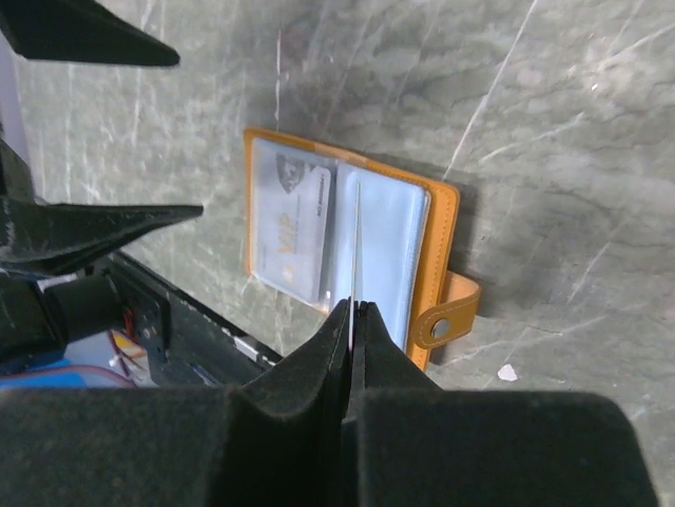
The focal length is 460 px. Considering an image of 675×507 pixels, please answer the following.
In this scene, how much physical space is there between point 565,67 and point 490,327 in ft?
0.39

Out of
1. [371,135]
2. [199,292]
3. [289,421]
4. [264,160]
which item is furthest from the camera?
[199,292]

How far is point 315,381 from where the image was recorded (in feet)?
0.27

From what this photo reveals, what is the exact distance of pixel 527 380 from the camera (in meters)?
0.21

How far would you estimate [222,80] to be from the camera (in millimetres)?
314

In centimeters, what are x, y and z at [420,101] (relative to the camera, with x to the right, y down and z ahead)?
(3.9, -7.2, 21.3)

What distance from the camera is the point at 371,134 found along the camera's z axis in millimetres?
238

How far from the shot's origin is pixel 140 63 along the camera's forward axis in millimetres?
268

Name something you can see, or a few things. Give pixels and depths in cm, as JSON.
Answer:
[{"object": "thin card", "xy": [353, 254], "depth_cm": 24.7}]

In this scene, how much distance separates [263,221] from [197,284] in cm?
14.0

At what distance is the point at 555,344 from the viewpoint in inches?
7.68

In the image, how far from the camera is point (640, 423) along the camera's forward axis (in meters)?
0.18

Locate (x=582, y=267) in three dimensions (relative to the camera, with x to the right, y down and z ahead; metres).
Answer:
(0.101, 0.006, 0.179)

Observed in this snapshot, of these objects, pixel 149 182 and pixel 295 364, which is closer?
pixel 295 364

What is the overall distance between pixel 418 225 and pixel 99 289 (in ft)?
1.29

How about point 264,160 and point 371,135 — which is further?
point 264,160

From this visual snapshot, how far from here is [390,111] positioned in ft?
0.74

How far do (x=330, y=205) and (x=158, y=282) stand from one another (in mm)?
267
